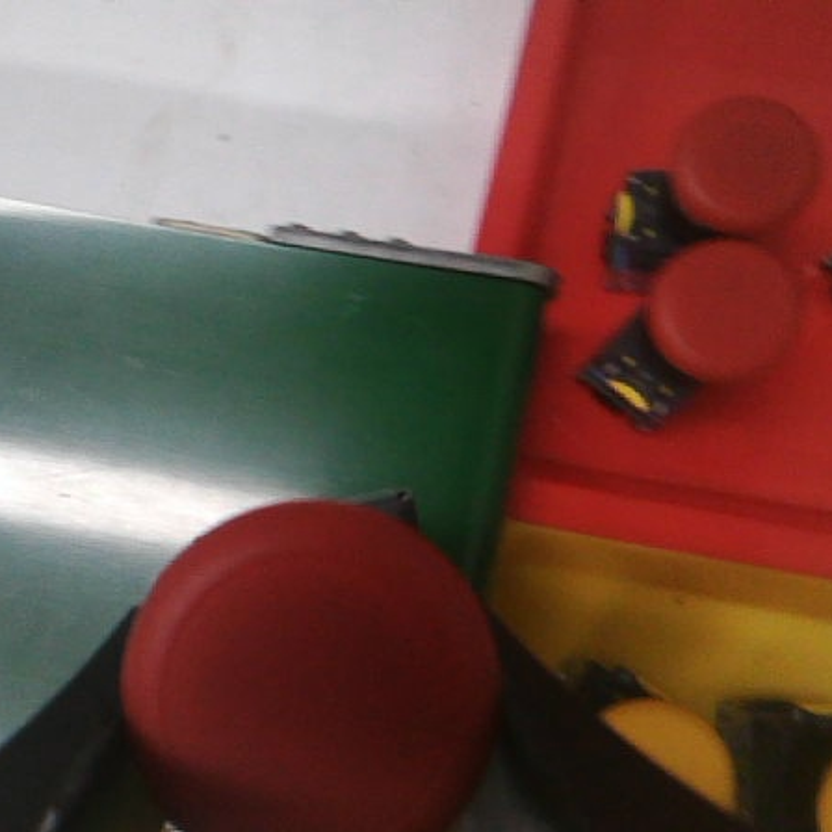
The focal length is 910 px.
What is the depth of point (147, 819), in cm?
9.4
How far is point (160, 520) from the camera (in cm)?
23.8
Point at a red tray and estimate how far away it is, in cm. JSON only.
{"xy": [777, 472], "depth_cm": 29.9}
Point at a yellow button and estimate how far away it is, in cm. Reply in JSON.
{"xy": [665, 732], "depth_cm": 21.9}
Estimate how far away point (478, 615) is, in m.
0.091
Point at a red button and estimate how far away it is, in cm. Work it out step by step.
Location: (311, 669)
Opposite edges: (137, 751), (491, 633)
Size in pixels = √((491 - 137)² + (751 - 633)²) = 373 px
Physical size ≈ 3.6 cm
Distance from the camera = focal length × physical size / size in pixels = 910 × 3.6 / 373 = 8.8 cm
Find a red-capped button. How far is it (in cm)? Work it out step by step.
Location: (723, 311)
Opposite edges: (671, 363), (775, 259)
Size in pixels = √((775 - 671)² + (363 - 259)²) = 147 px
Physical size ≈ 3.7 cm
Distance from the camera = focal length × physical size / size in pixels = 910 × 3.7 / 147 = 22.9 cm
